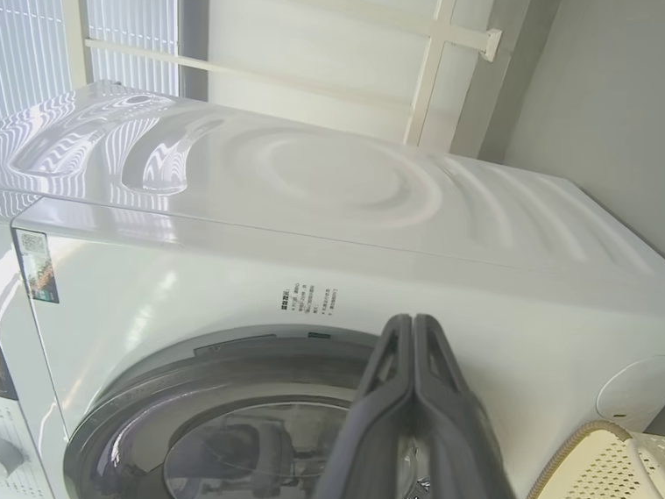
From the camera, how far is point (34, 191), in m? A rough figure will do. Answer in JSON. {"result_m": 0.41}
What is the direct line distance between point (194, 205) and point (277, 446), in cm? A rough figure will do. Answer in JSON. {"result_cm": 28}
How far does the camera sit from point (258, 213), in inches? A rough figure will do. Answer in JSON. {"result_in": 17}
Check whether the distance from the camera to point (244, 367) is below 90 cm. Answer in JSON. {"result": true}
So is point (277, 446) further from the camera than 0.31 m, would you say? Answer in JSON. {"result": true}
